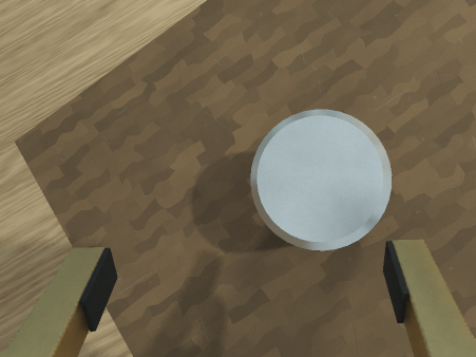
Relative to my gripper, is the can at pixel (321, 180) on the left or the right? Tell me briefly.
It's right for the can at pixel (321, 180).
Relative to my gripper, is the surface at (441, 7) on the left or the right? Tell me briefly.
It's right for the surface at (441, 7).
how far do the fingers have to go forward to get to the can at pixel (321, 180)
Tell me briefly.
About 0.079 meters, forward only.
If the gripper moves 0.4 meters in the direction it points, is it still short of the surface at (441, 7), or not?
nope
